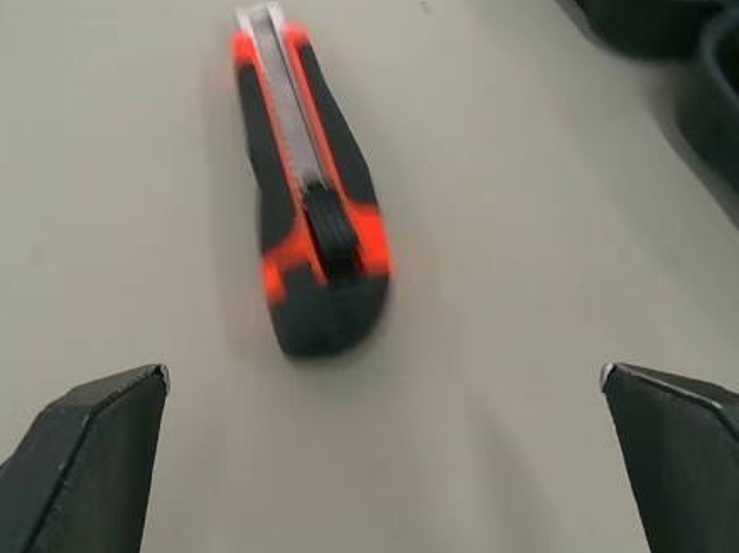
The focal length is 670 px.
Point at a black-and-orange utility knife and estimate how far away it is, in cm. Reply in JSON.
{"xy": [324, 246], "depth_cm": 18.9}
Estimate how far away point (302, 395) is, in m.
0.185
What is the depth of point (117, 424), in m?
0.081
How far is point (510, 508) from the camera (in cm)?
17.0
